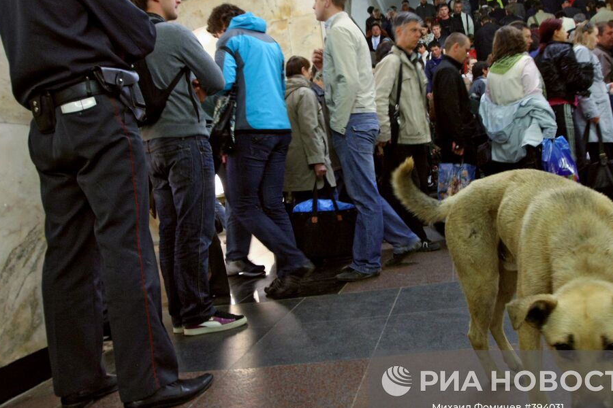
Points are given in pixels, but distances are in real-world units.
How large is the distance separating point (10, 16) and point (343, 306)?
257 centimetres

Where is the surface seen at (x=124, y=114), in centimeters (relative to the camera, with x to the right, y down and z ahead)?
(-81, -41, 251)

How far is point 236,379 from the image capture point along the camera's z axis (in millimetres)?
2788

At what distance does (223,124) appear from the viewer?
4.26m

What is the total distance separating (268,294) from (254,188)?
2.91 ft

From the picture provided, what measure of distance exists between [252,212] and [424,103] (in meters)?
2.11

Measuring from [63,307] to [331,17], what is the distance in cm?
314

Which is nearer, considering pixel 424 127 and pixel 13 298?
pixel 13 298

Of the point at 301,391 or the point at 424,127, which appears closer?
the point at 301,391

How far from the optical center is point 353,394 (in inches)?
92.3

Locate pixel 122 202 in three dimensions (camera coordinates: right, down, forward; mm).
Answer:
(-788, -11, 2440)

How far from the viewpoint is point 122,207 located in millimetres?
2442

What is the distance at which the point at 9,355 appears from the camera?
3167mm

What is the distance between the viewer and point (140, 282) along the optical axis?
8.07 feet

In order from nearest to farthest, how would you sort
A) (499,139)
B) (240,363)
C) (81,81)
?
(81,81)
(240,363)
(499,139)

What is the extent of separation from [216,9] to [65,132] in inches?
109

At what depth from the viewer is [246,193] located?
14.3 ft

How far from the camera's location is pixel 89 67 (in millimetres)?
2418

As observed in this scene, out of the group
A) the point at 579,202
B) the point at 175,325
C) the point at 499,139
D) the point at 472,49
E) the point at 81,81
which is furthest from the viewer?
the point at 472,49

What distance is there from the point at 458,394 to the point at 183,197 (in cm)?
206

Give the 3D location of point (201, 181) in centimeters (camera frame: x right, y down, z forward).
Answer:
(-65, -15, 349)

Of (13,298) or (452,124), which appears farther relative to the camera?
(452,124)

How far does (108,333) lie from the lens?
12.4ft
